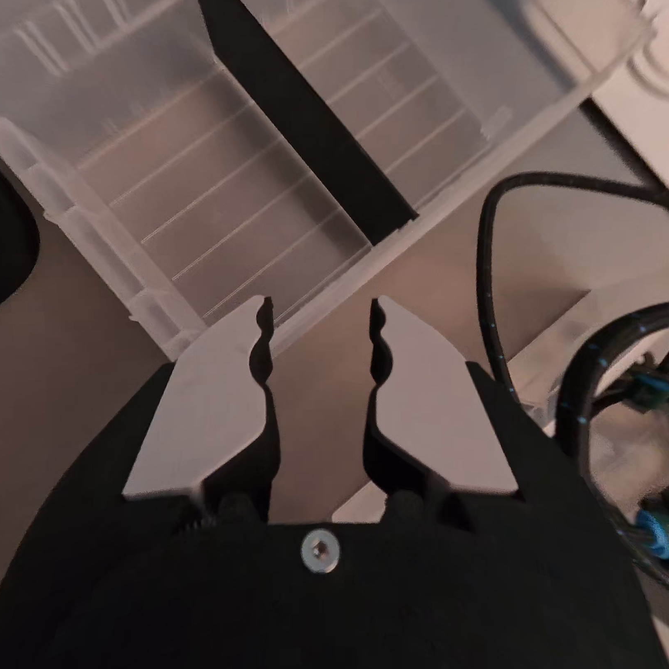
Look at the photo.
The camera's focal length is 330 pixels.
measured depth of the black divider at column 298, row 107 ... 7.4 inches.
real distance the surface at column 369, row 629 to the black divider at column 298, row 107 ... 8.9 inches.
the surface at column 227, row 254 distance from viewpoint ... 9.3 inches.
the surface at column 640, row 306 or the surface at column 554, row 50 farther away ... The surface at column 554, row 50.
the surface at column 286, row 472 depth estimate ... 9.4 inches.
the surface at column 516, row 647 distance from lens ... 1.7 inches.
depth gap the surface at column 659, row 601 vs the surface at column 369, row 629 ... 6.0 inches.
